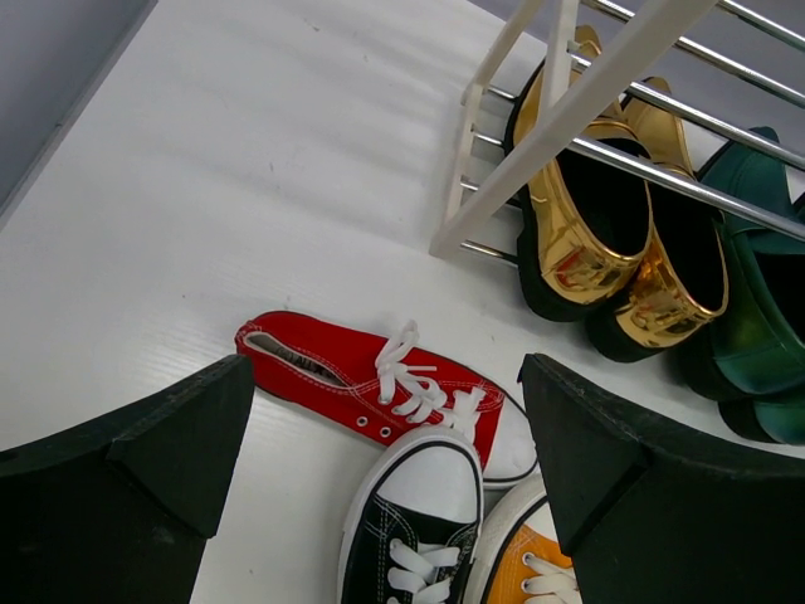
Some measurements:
Which is the farther of the black sneaker and the orange shoe at [521, 566] from the gripper's fingertips? Answer: the orange shoe
Relative to the red shoe at [345, 374], where is the black sneaker at [411, 525] along the camera's left/right, up/down and forward/back axes? A rough figure will do. Answer: right by 2in, down by 4in, back by 1in
